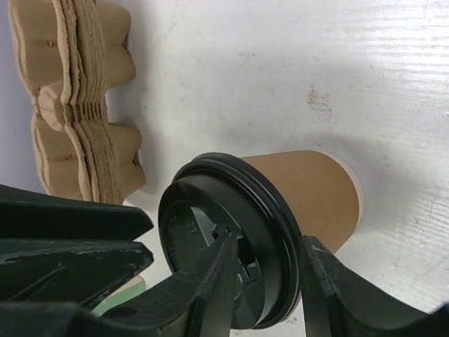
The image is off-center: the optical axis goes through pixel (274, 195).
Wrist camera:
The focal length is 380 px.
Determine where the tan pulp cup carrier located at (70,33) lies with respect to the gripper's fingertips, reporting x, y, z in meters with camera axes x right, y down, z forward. (-0.149, -0.140, 0.129)
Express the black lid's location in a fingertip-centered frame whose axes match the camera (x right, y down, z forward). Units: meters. (-0.021, -0.020, 0.013)
